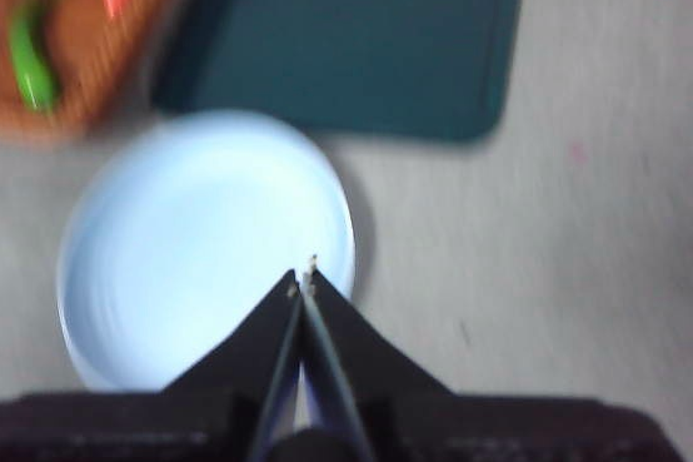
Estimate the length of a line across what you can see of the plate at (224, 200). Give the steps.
Real size ≈ 20.2 cm
Edge pixels: (59, 306), (333, 171)
Size in the image = √((333 - 59)² + (306 - 171)²) = 305 px
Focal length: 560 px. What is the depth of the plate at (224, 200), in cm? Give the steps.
Distance = focal length · real size / size in the image = 560 · 20.2 / 305 = 37.1 cm
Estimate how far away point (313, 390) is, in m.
0.11
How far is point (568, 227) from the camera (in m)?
0.33
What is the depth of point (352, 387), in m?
0.08
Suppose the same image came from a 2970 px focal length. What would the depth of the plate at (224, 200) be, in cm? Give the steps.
Distance = focal length · real size / size in the image = 2970 · 20.2 / 305 = 196.7 cm
